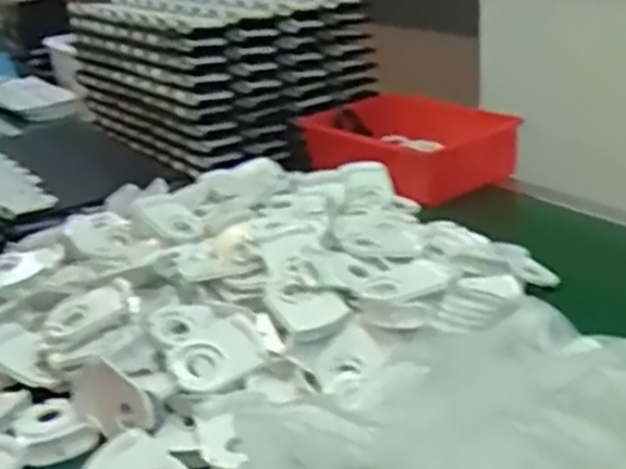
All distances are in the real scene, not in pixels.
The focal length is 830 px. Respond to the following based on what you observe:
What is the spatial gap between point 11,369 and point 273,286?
9.73 inches

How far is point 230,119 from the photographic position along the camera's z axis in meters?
1.324

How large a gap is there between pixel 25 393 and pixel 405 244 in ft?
1.253

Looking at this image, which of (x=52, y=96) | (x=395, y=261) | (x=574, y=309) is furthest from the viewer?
(x=52, y=96)

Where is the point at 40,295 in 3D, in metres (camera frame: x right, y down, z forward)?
(-0.276, 0.062, 0.845)

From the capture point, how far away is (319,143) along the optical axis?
1.306 m

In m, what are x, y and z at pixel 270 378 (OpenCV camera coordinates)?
(-0.036, 0.123, 0.711)

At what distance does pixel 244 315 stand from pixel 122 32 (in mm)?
748

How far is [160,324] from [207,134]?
61.0cm

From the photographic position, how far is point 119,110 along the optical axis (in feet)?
4.977

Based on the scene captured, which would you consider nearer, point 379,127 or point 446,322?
point 446,322

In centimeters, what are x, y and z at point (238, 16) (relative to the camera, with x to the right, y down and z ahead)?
(-11.4, -33.6, 127.6)

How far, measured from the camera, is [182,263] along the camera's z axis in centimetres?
87.8

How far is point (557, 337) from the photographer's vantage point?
0.677m

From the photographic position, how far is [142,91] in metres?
1.400

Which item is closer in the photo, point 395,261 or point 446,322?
point 446,322

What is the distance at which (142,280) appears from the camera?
2.714 feet

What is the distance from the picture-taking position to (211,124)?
130.4 cm

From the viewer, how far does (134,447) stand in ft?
2.118

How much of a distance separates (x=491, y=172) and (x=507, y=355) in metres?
0.608

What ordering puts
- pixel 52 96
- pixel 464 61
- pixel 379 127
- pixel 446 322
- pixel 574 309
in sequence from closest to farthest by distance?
pixel 446 322 → pixel 574 309 → pixel 379 127 → pixel 464 61 → pixel 52 96

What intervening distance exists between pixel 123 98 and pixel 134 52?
0.155 m

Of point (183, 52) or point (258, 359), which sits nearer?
point (258, 359)
